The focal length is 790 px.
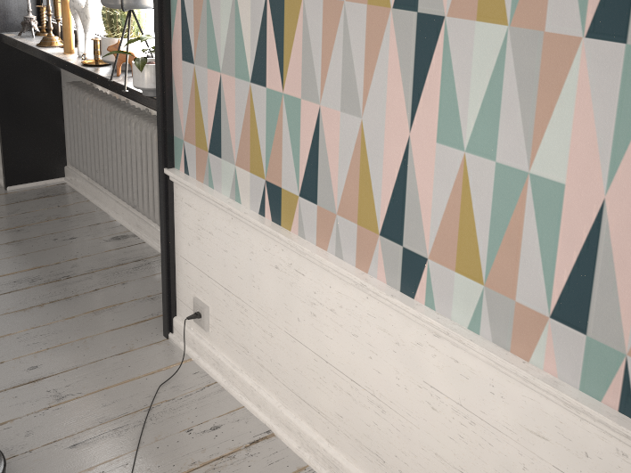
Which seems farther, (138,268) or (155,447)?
(138,268)

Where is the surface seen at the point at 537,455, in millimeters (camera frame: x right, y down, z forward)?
(408, 399, 1495)

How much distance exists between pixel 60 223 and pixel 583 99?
2864mm

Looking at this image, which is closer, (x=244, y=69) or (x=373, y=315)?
(x=373, y=315)

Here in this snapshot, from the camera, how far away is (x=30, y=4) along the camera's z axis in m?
3.76

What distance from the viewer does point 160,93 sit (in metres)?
2.38

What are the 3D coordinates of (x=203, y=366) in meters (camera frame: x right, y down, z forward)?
(-0.35, 0.40, 2.52)

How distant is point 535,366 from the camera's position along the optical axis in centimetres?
145

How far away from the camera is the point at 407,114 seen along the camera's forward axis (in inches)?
62.0

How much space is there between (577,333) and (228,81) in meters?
1.17

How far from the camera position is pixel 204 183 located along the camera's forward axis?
234cm

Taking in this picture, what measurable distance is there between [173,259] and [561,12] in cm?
167

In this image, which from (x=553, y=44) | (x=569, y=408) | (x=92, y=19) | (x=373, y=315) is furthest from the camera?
(x=92, y=19)

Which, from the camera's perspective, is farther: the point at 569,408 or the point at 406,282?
the point at 406,282

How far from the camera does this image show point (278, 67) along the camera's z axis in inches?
75.1

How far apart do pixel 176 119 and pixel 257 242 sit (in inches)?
20.6

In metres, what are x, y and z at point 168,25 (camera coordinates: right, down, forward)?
(-0.44, -0.63, 2.31)

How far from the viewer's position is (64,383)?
2.44 m

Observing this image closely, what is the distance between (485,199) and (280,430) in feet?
3.45

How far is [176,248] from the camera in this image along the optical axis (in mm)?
2578

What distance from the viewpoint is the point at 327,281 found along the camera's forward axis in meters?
1.92

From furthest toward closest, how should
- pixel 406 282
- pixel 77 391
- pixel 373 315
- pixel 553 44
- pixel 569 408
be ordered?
pixel 77 391, pixel 373 315, pixel 406 282, pixel 569 408, pixel 553 44

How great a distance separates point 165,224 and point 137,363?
445 mm
